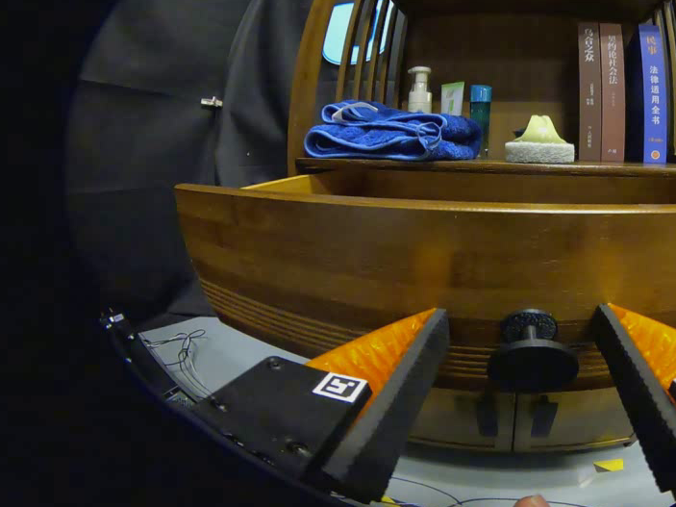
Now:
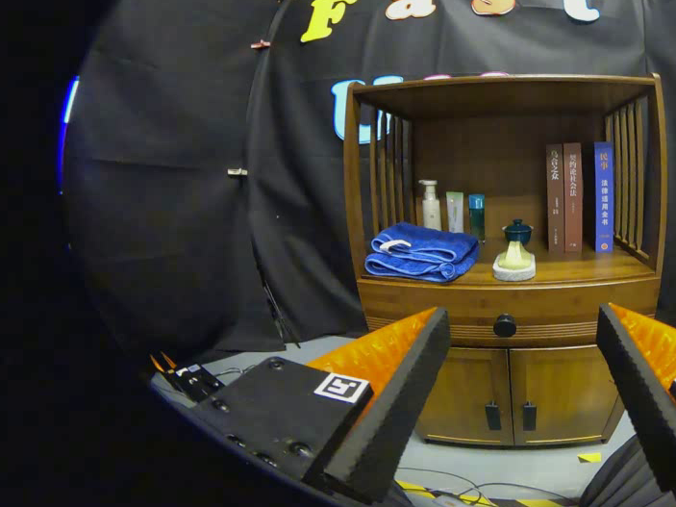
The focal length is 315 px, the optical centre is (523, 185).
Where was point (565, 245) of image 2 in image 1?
[602, 150]
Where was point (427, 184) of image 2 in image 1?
[418, 71]
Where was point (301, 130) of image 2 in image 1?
[285, 56]
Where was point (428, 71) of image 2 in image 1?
out of view
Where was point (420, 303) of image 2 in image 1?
[375, 199]
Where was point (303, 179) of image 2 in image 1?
[280, 110]
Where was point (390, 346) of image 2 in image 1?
on the gripper
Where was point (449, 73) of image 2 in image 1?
out of view
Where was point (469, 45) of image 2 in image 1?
out of view
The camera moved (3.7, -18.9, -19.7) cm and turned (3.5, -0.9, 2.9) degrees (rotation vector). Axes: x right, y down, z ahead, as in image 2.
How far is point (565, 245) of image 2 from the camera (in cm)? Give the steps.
Match in image 1: (602, 150)
Lens distortion: too large to triangulate
Estimated depth ≈ 68.4 cm
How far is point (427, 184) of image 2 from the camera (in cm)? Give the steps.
Match in image 1: (418, 71)
Lens distortion: too large to triangulate
Estimated depth ≈ 72.4 cm
